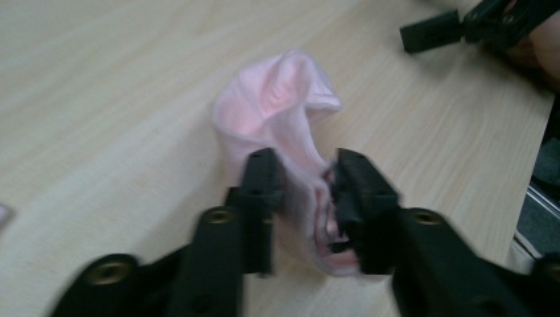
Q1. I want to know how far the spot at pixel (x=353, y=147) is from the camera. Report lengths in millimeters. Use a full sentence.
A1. The z-distance from the camera to the spot at pixel (x=353, y=147) is 192 mm.

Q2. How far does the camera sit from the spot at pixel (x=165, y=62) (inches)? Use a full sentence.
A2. The range from the camera to the spot at pixel (x=165, y=62) is 7.5 in.

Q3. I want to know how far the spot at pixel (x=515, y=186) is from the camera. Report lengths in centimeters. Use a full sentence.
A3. From the viewpoint of this photo, the spot at pixel (x=515, y=186) is 20.8 cm away.

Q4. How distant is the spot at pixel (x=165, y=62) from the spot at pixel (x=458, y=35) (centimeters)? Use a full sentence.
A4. The distance separating the spot at pixel (x=458, y=35) and the spot at pixel (x=165, y=62) is roughly 23.0 cm.

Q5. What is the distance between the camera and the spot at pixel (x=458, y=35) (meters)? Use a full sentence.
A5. The range from the camera to the spot at pixel (x=458, y=35) is 0.232 m.

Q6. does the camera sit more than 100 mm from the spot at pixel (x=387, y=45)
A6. Yes.

